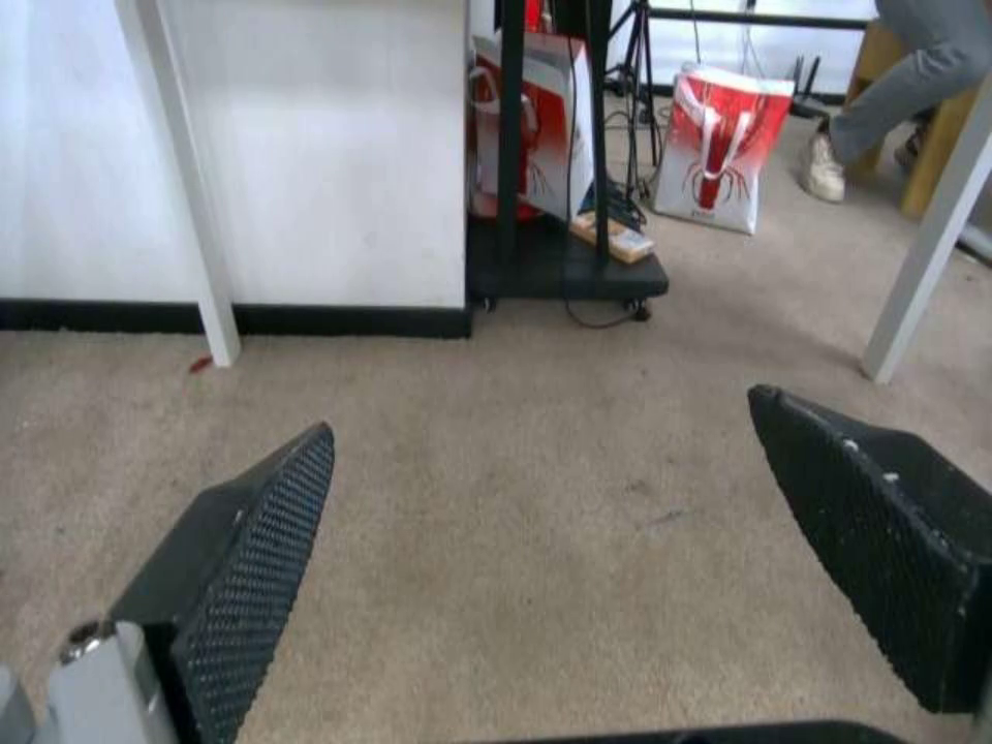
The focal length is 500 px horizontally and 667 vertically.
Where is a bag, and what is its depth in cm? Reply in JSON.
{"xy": [729, 115], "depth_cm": 131.0}
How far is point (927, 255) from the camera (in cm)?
83.8
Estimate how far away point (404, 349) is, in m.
0.932
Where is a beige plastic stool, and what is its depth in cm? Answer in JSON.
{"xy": [884, 50], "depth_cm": 163.7}
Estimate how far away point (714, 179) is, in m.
1.366
